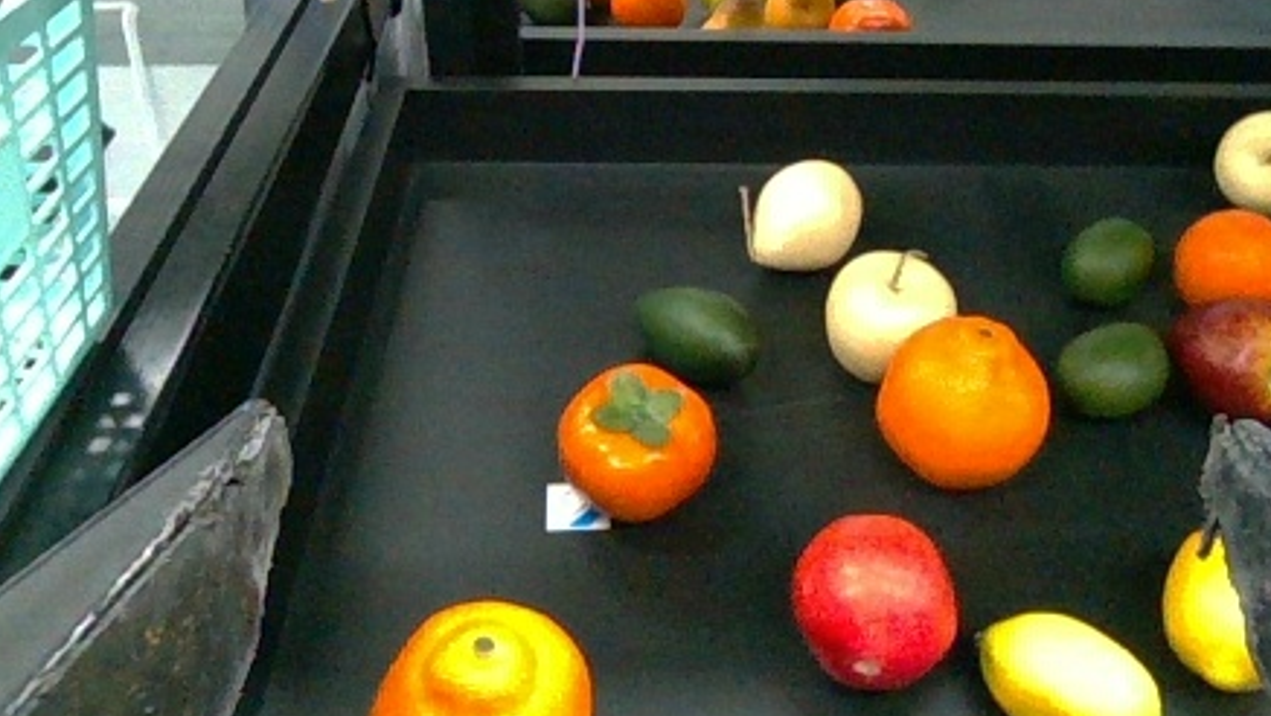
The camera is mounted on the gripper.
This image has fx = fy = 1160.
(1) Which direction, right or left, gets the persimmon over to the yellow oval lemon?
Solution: Right.
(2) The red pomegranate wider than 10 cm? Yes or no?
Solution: No.
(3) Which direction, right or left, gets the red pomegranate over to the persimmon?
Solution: Left.
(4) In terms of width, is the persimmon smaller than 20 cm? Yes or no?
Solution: Yes.
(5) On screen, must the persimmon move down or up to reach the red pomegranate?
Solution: Down.
